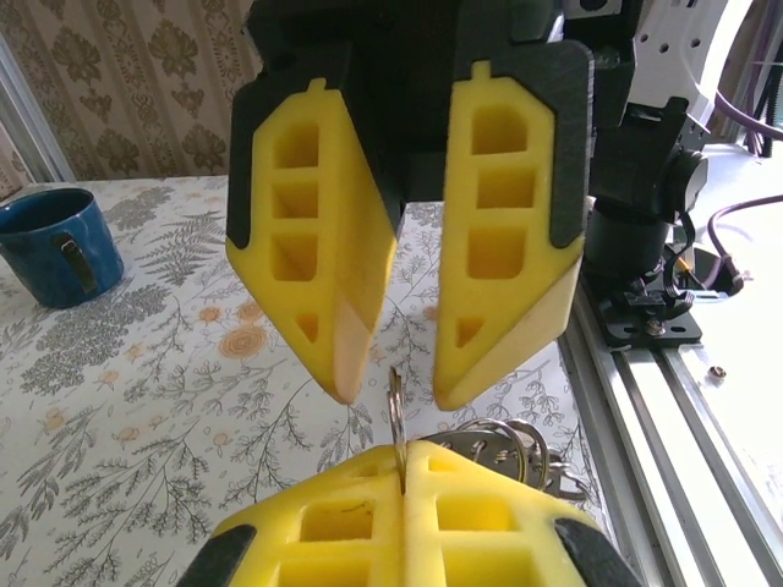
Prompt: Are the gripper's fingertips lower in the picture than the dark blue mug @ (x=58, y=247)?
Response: Yes.

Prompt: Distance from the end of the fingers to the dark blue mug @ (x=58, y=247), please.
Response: Roughly 43.4 centimetres.

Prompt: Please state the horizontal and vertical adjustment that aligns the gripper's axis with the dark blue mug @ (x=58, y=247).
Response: 29.3 centimetres to the left, 6.9 centimetres down.

